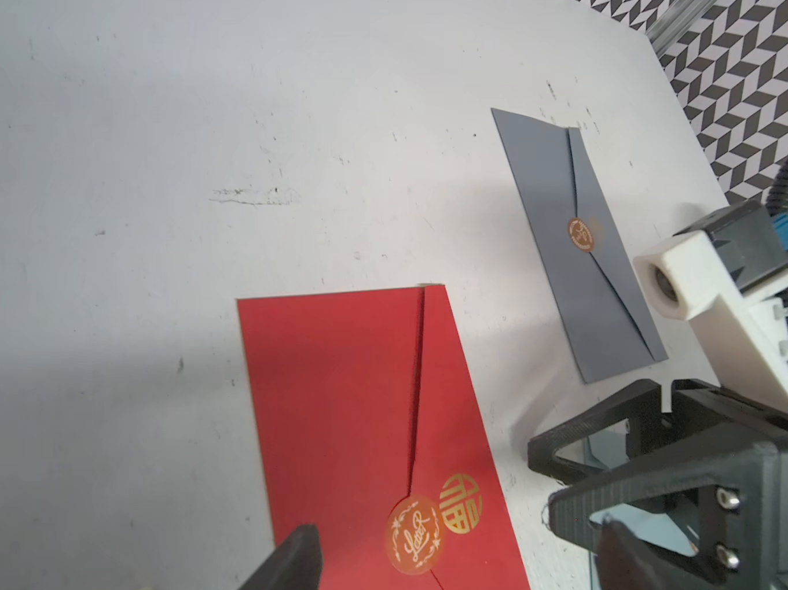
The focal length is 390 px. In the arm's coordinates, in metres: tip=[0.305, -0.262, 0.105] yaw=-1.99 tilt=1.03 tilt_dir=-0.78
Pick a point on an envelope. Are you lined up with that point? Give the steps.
Envelope: at (370, 426)
Where the gripper would land if lowered straight down: (330, 524)
Error right in the picture ≈ 0.015 m
Error up in the picture ≈ 0.041 m
Picture right, in the arm's axes = (cos(yaw), sin(yaw)) = (cos(-1.99), sin(-1.99)) = (-0.407, -0.913)
Picture up, in the arm's axes = (-sin(yaw), cos(yaw)) = (0.913, -0.407)
Move = error right · picture right + error up · picture up = 0.015 · (-0.407, -0.913) + 0.041 · (0.913, -0.407) = (0.031, -0.030) m
Target = tip + move = (0.305, -0.262) + (0.031, -0.030) = (0.336, -0.292) m
Distance to move = √(0.031² + (-0.030)²) = 0.043 m
Lined up (within 0.02 m)? 0.043 ≥ 0.02, so no
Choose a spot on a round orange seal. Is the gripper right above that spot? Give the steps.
Round orange seal: at (413, 535)
Where the gripper would land if lowered straight down: (330, 524)
Error right in the picture ≈ 0.039 m
Error up in the picture ≈ -0.004 m
Picture right, in the arm's axes = (cos(yaw), sin(yaw)) = (cos(-1.99), sin(-1.99)) = (-0.407, -0.913)
Picture up, in the arm's axes = (-sin(yaw), cos(yaw)) = (0.913, -0.407)
Move = error right · picture right + error up · picture up = 0.039 · (-0.407, -0.913) + (-0.004) · (0.913, -0.407) = (-0.020, -0.034) m
Target = tip + move = (0.305, -0.262) + (-0.020, -0.034) = (0.285, -0.296) m
Distance to move = √((-0.020)² + (-0.034)²) = 0.039 m
Lined up (within 0.02 m)? 0.039 ≥ 0.02, so no
